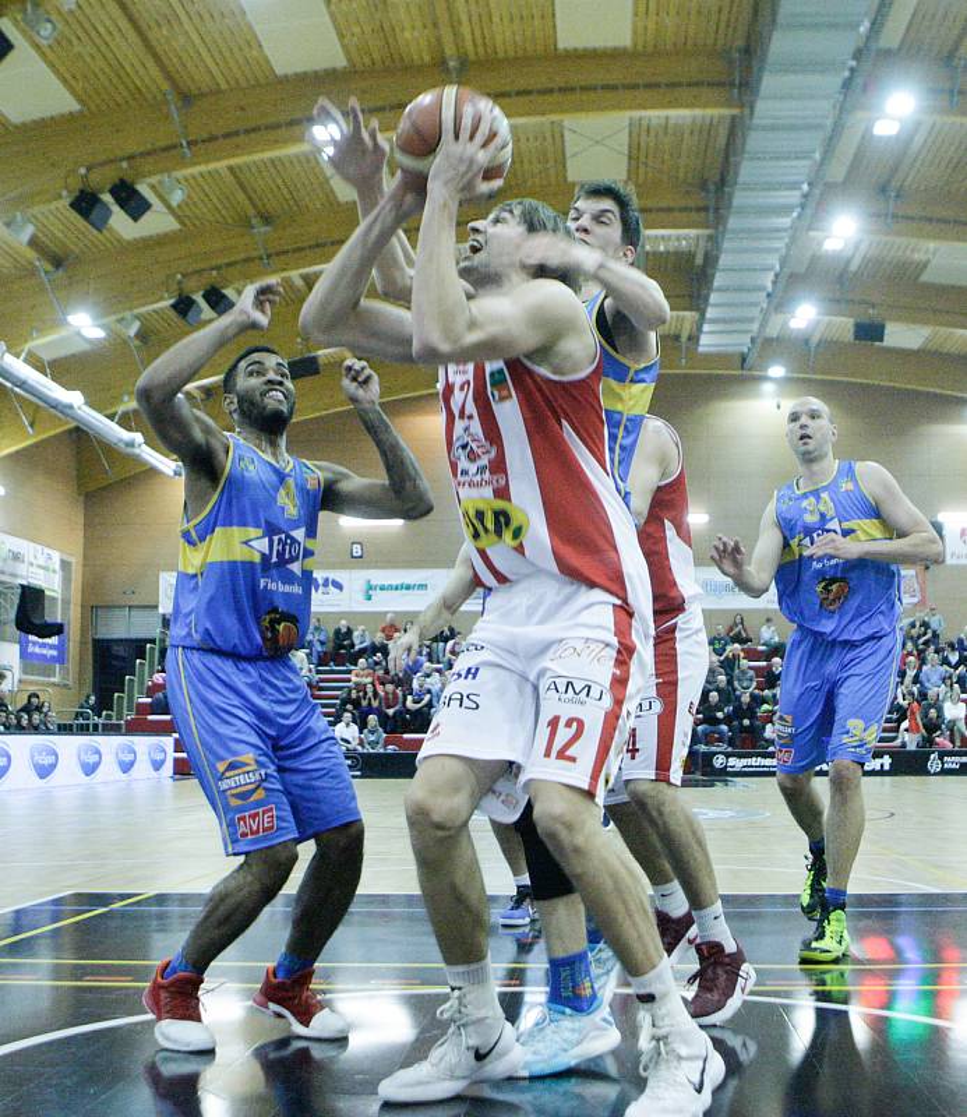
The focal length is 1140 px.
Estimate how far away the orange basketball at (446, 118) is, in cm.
300.4
